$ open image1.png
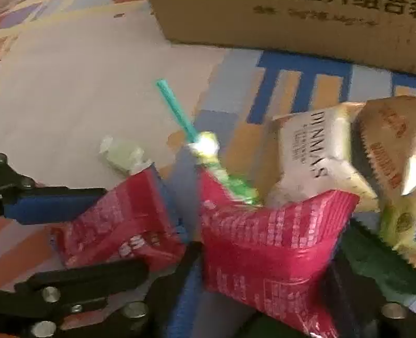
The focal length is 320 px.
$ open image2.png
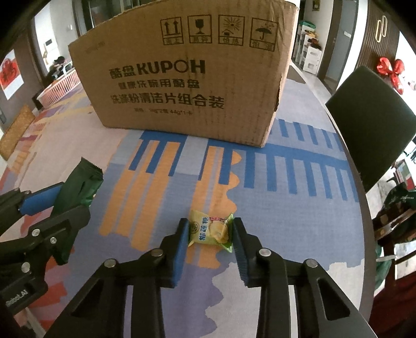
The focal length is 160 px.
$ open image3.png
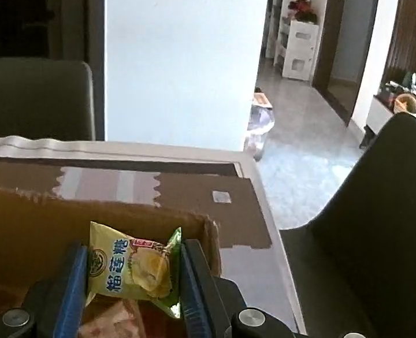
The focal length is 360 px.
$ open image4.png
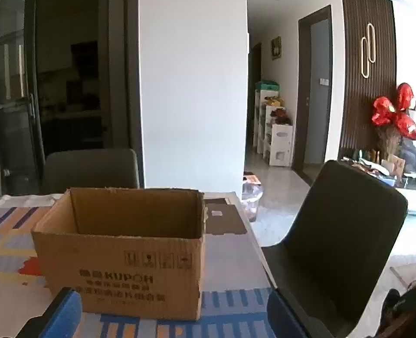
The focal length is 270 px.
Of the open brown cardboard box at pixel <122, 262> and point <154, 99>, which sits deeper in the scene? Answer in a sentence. Point <154, 99> is farther.
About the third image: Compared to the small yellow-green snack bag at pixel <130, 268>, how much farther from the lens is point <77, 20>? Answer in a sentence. Depth difference is 121.3 centimetres.
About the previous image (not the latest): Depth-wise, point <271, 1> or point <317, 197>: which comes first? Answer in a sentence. Point <317, 197> is closer.
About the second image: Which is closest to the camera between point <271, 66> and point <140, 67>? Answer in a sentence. Point <271, 66> is nearer.
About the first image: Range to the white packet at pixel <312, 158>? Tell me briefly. 12.4 centimetres from the camera.
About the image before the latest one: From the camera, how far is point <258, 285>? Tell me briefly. About 41.4 centimetres.
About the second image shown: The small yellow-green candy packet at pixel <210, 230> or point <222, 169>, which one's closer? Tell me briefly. The small yellow-green candy packet at pixel <210, 230>, I think.
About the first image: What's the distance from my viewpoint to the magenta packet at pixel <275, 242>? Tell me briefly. 9.4 centimetres, roughly.
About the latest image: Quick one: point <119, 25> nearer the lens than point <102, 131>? Yes.
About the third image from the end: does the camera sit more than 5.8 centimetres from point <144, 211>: Yes.
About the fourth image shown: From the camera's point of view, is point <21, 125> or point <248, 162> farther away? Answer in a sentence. I'd go with point <248, 162>.
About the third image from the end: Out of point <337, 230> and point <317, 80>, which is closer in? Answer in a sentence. I'd say point <337, 230>.
